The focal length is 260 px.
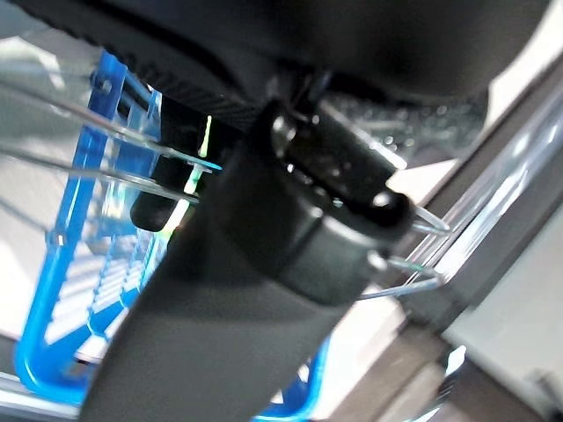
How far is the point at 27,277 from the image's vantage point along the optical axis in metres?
0.52

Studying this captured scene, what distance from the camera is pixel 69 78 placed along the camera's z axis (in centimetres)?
44.3

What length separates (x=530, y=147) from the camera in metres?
0.70

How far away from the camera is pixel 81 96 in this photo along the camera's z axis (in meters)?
0.46

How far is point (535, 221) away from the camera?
82.8cm

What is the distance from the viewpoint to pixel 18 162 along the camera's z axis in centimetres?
45.8

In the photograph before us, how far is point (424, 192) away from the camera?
81.9cm

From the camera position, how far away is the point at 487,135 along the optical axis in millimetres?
792

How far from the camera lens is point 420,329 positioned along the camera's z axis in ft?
3.13
